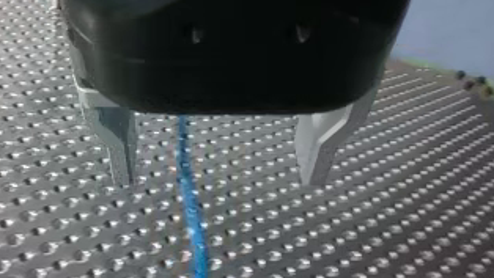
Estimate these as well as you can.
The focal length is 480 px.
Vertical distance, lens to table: 24 cm
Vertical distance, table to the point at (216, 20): 21 cm
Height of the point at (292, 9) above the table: 21 cm
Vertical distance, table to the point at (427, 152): 0 cm
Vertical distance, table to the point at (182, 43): 20 cm
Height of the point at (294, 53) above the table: 20 cm
